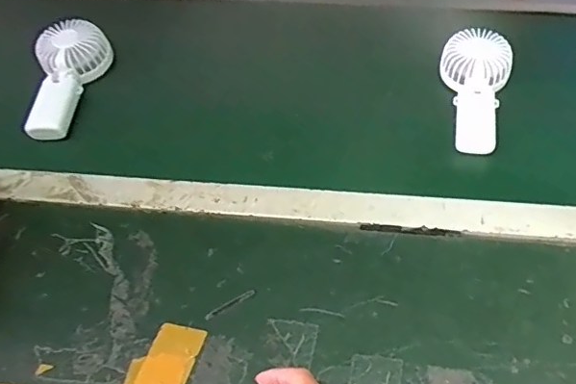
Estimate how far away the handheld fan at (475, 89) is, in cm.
65.4
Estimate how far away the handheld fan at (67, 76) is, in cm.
69.3
